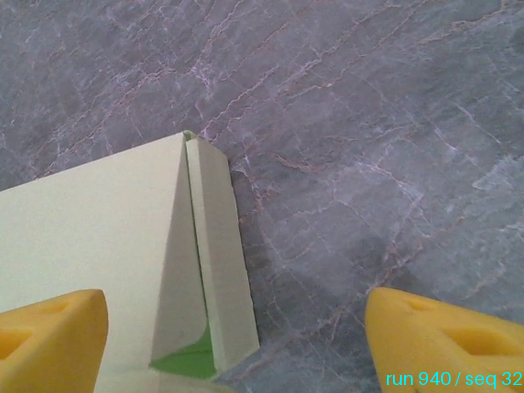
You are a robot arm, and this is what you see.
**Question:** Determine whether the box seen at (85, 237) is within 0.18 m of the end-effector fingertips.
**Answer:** Yes.

